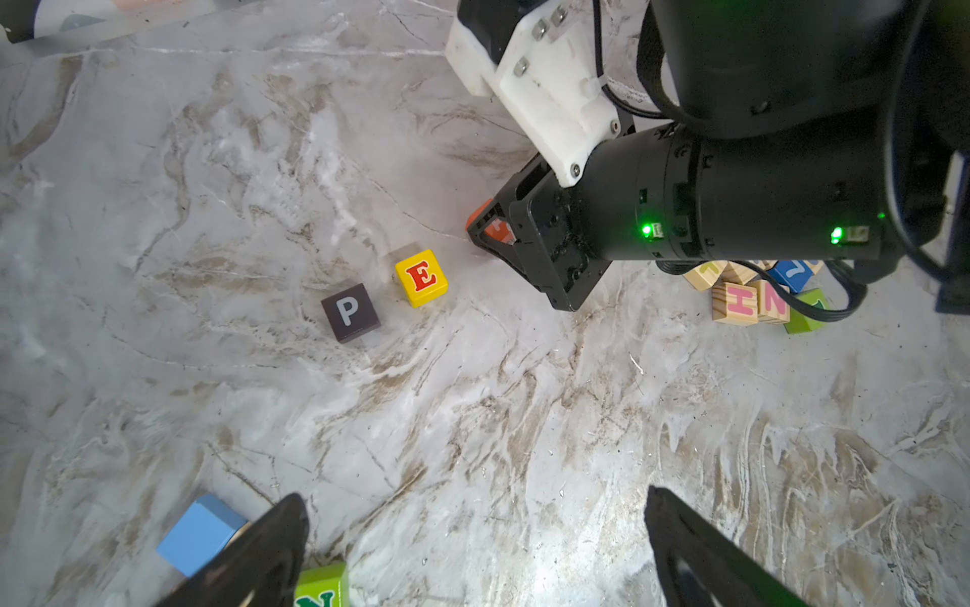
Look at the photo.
What width must the gripper clear to close on the block at (348, 308) (mm)?
=> approximately 30 millimeters
Any idea how far the block at (348, 308) is from the cube at (210, 523) (mm)?
=> approximately 138 millimeters
